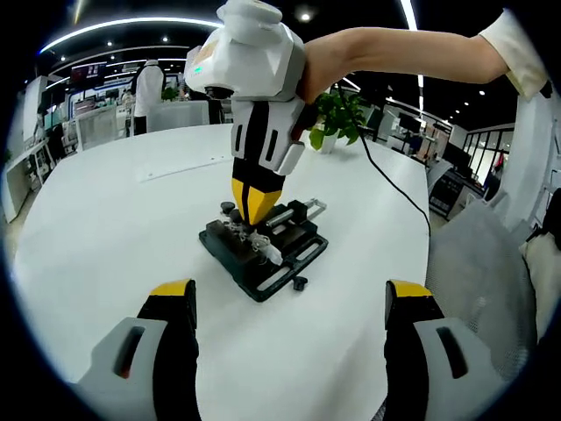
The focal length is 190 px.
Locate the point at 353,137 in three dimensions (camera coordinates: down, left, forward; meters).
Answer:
(-0.290, -0.291, 0.740)

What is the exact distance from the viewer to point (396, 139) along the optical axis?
398.0 cm

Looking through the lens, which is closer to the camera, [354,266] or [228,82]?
[228,82]

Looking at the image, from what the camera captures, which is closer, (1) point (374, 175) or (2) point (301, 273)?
(2) point (301, 273)

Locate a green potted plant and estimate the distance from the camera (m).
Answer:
(337, 118), 0.671 m

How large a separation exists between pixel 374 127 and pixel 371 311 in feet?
6.43

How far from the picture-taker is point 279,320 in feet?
0.55

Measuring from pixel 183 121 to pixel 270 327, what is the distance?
1.36 meters

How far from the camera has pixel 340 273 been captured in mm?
241

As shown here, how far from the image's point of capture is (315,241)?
0.29 m

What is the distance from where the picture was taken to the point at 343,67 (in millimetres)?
122

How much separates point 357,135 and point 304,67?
2.337 feet

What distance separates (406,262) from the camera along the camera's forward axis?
0.899 ft

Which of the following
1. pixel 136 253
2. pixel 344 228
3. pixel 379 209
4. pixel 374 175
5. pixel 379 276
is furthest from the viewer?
pixel 374 175

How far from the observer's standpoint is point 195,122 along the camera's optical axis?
3.791 feet

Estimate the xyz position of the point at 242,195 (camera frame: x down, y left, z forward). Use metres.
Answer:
(-0.009, 0.046, 0.187)

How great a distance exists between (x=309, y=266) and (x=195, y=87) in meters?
0.24

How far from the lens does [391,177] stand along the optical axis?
69.3 cm
